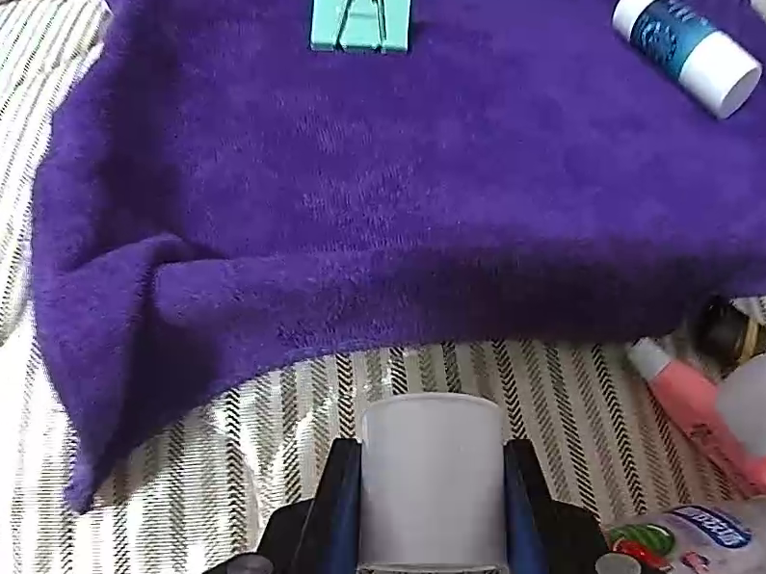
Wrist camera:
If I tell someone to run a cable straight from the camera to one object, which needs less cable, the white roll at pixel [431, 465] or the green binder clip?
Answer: the white roll
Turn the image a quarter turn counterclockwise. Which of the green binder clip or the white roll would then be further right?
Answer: the white roll
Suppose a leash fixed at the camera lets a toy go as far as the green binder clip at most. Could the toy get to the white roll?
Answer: yes
